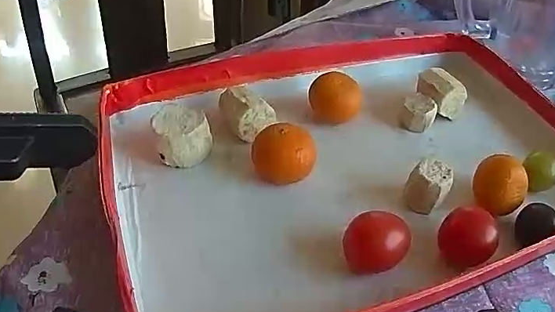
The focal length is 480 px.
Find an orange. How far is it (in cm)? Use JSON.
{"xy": [284, 152], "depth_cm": 26.5}
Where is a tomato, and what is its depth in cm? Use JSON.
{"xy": [376, 237], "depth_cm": 22.2}
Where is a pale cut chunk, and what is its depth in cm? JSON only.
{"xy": [184, 138], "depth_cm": 27.1}
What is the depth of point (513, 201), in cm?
25.0
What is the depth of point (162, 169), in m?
0.289
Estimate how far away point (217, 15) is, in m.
0.929
